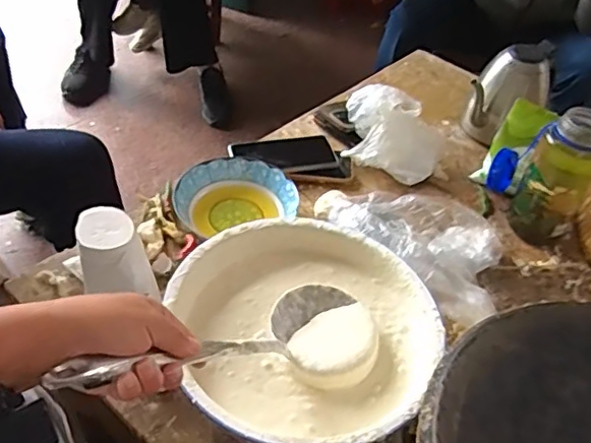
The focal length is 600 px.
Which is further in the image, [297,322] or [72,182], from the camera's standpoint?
[72,182]

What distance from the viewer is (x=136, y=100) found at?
1.85 meters

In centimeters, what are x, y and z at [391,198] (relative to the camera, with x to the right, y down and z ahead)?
(13.2, -3.2, 83.5)

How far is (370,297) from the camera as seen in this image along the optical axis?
28.07 inches

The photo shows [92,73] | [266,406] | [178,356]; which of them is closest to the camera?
[178,356]

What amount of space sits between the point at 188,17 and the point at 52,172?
42.75 inches

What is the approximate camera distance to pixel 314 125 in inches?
40.81

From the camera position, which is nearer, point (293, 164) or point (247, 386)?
point (247, 386)

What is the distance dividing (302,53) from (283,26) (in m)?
0.19

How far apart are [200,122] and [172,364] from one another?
1367mm

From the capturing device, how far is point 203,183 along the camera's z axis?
877mm

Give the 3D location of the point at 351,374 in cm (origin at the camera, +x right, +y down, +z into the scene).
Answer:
(5.8, 15.8, 62.4)

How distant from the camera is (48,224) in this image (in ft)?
3.46

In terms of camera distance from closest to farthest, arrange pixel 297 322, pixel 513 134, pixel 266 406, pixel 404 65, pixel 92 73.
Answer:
pixel 266 406 < pixel 297 322 < pixel 513 134 < pixel 404 65 < pixel 92 73

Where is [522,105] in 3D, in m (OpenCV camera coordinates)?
(0.335, -0.172, 0.891)

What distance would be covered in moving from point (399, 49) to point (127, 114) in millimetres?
818

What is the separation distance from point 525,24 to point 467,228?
2.682 feet

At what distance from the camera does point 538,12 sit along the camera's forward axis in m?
1.40

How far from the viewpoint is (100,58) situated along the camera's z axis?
178.4cm

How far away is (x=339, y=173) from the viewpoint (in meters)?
0.95

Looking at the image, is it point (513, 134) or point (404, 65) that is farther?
point (404, 65)

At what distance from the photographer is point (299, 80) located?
6.679 feet

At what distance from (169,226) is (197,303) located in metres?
0.17
